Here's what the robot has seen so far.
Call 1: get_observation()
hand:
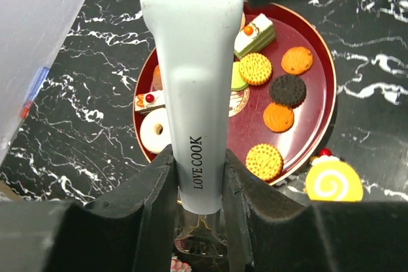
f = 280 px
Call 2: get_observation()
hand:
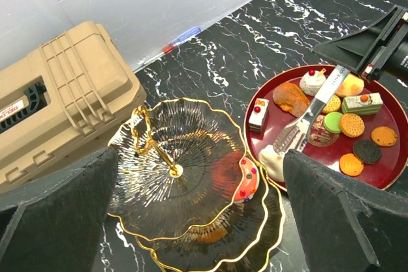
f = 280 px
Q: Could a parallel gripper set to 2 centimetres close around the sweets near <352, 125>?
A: no
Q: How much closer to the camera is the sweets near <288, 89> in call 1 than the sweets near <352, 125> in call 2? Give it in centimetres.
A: 15.1 centimetres
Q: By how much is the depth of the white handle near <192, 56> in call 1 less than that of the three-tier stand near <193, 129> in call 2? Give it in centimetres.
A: 26.4 centimetres
